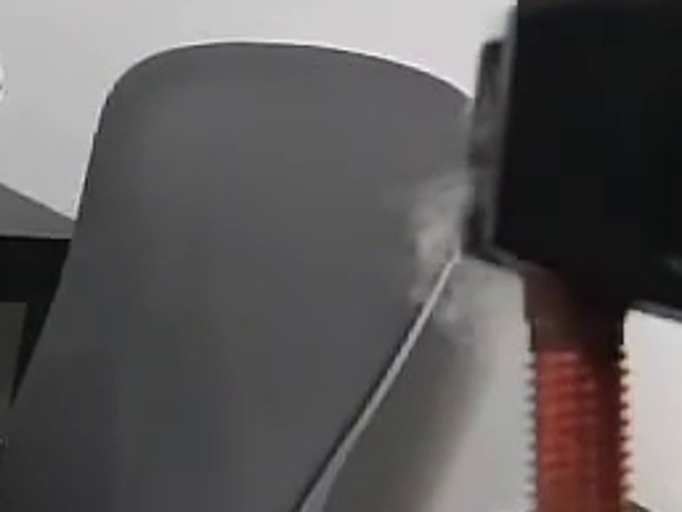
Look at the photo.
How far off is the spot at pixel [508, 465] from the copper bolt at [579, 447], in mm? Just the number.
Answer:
878
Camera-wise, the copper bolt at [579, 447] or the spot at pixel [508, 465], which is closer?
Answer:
copper bolt at [579, 447]
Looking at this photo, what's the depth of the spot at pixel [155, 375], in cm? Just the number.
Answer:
109.4
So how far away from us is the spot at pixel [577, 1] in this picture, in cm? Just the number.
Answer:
9.9
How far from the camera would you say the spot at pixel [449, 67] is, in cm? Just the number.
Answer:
99.7
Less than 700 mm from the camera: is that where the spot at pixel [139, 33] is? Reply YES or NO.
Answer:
NO
